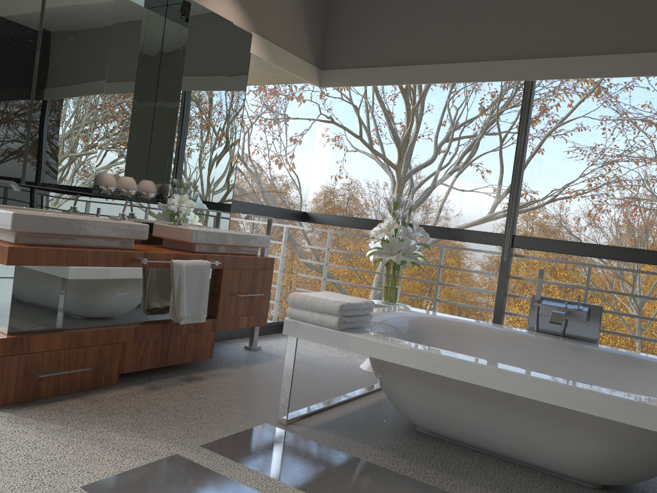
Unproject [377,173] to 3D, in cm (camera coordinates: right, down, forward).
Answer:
(61, -83, 702)

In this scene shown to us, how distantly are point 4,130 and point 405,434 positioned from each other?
249 centimetres

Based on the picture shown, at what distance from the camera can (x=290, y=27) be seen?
15.0 ft

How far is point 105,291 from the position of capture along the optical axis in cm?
293

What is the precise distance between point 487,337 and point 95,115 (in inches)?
102

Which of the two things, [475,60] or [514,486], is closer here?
[514,486]

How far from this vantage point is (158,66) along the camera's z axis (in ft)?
12.5

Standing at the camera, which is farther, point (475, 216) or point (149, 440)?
point (475, 216)

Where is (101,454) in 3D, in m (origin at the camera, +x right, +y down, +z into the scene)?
(-0.86, 0.81, 2.16)

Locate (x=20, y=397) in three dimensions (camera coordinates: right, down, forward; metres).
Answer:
(-1.39, 0.71, 2.56)

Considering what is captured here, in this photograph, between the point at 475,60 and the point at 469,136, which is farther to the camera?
the point at 469,136

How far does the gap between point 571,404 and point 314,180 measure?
6013 mm

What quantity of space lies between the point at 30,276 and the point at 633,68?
3727 mm

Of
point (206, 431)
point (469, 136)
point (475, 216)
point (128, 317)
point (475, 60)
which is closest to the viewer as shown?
point (206, 431)

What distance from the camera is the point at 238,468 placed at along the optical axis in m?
2.19

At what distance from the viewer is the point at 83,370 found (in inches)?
108

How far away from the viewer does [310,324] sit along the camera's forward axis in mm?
2679

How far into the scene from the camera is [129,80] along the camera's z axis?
364cm

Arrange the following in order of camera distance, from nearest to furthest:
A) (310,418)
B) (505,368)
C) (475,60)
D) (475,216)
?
(505,368), (310,418), (475,60), (475,216)

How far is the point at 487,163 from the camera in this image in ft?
20.2

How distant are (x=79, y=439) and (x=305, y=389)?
1.39 m

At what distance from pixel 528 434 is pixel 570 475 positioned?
259mm

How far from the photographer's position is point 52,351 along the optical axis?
2.67 meters
